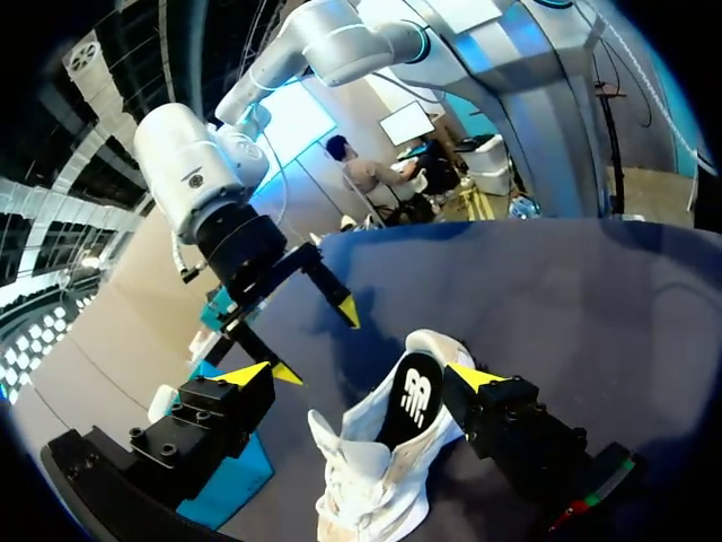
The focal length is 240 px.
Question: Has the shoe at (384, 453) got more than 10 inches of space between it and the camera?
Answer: no

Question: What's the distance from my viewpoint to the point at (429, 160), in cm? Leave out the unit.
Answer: 203.1

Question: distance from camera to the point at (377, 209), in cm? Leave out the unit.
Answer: 224.9

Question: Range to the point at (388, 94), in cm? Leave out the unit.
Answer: 226.8

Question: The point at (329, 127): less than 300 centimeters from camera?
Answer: yes

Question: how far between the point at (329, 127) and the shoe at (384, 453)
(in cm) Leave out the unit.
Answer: 187.6

